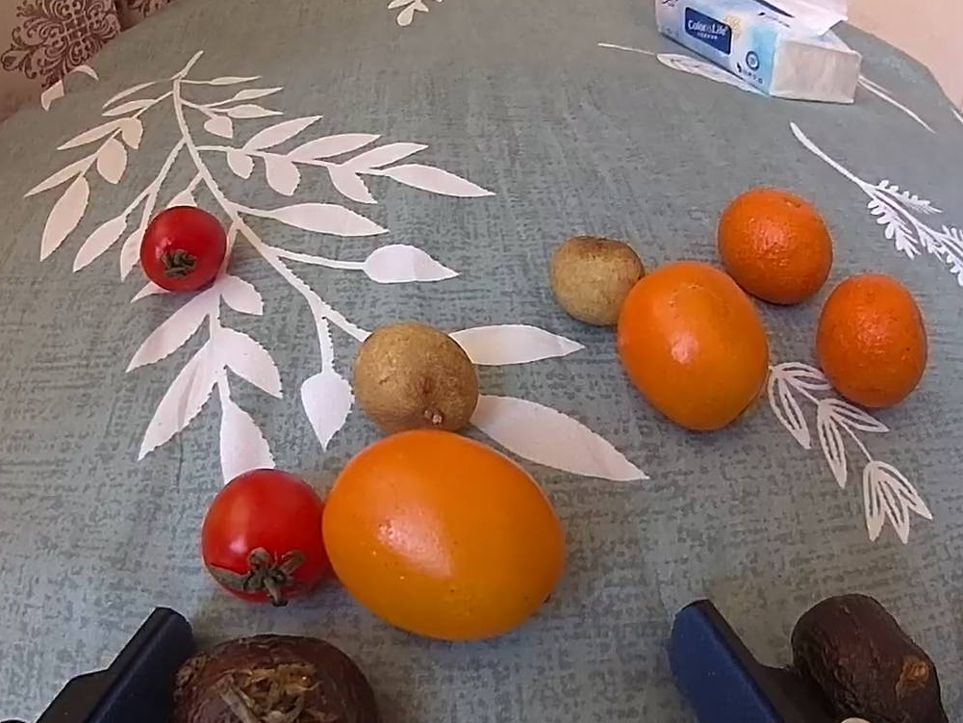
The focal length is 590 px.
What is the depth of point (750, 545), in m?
0.122
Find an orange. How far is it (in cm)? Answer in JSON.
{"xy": [442, 538], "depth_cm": 9.4}
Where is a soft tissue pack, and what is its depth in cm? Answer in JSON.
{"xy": [763, 25], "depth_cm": 24.2}
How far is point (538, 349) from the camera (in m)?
0.156
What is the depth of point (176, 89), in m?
0.269
